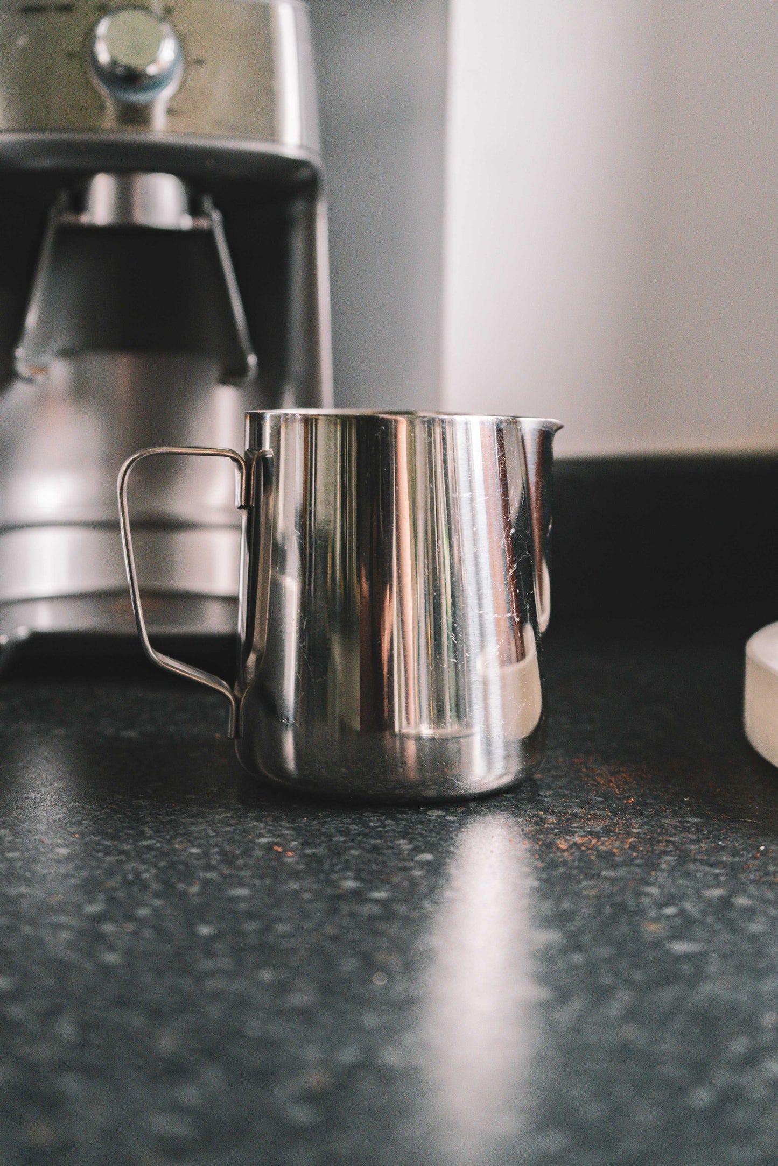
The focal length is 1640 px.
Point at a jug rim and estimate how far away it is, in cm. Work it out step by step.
Pixel: (414, 413)
Endpoints: (246, 410), (561, 422)
Size in pixels = √((561 − 246)² + (422 − 410)²) = 315 px
Physical size ≈ 8.0 cm
Depth = focal length × physical size / size in pixels = 1640 × 8.0 / 315 = 41.7 cm
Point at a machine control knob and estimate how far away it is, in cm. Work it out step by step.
Pixel: (135, 55)
Endpoints: (109, 13), (161, 94)
Size in pixels = √((161 − 109)² + (94 − 13)²) = 96 px
Physical size ≈ 2.8 cm
Depth = focal length × physical size / size in pixels = 1640 × 2.8 / 96 = 47.8 cm
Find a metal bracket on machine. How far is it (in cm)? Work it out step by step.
Pixel: (137, 278)
Endpoints: (39, 269), (239, 290)
Size in pixels = √((239 − 39)² + (290 − 269)²) = 201 px
Physical size ≈ 6.4 cm
Depth = focal length × physical size / size in pixels = 1640 × 6.4 / 201 = 52.2 cm
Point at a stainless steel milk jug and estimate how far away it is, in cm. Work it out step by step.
Pixel: (385, 598)
Endpoints: (382, 413), (389, 798)
Size in pixels = √((389 − 382)² + (798 − 413)²) = 385 px
Physical size ≈ 9.3 cm
Depth = focal length × physical size / size in pixels = 1640 × 9.3 / 385 = 39.6 cm
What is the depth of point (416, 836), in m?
0.39
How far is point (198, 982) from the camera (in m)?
0.32
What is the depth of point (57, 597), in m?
0.53
